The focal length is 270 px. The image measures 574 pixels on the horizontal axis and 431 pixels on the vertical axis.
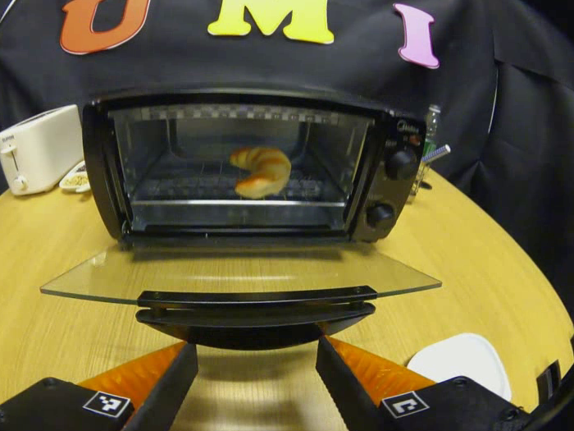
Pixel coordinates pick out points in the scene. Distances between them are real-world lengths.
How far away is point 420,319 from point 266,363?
6.35 inches

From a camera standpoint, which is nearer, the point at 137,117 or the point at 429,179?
the point at 137,117

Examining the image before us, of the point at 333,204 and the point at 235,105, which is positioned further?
the point at 333,204

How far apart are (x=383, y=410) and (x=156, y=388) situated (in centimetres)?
8.9

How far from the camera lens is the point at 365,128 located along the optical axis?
22.2 cm

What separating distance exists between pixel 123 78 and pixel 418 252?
73.9cm

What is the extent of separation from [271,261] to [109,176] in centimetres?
19.1

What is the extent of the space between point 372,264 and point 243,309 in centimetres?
20.8

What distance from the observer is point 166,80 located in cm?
51.0

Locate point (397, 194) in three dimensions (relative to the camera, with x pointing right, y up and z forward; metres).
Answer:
(0.114, 0.025, 0.254)

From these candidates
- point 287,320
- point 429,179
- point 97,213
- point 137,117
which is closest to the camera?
point 287,320

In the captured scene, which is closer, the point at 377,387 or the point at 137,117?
the point at 377,387

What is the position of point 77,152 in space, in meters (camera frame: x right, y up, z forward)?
(-0.444, 0.168, 0.416)

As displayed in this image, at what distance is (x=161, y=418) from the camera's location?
0.064 m

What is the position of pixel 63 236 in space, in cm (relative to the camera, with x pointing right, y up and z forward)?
(-29.3, -2.6, 25.1)

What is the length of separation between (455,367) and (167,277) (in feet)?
0.988

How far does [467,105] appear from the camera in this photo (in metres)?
0.647

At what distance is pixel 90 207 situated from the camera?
0.315 m

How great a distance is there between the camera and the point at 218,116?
0.189 meters

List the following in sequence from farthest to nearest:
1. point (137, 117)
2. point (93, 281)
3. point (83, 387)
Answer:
point (93, 281) > point (137, 117) > point (83, 387)

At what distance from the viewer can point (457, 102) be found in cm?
65.1

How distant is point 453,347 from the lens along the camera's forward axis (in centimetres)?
18.4

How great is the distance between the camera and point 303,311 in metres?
0.122
